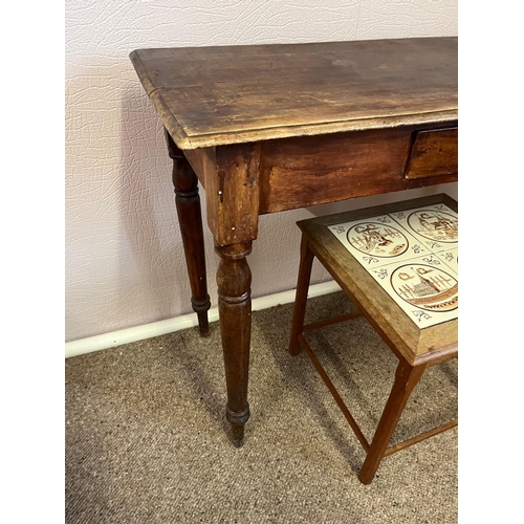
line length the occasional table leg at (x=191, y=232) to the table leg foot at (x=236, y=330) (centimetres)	48
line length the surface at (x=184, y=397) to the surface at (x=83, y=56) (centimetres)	112
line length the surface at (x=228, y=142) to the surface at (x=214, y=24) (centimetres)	67
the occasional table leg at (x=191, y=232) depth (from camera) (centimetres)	227
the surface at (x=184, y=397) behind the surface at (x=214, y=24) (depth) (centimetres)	35
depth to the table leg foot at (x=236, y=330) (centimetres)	190
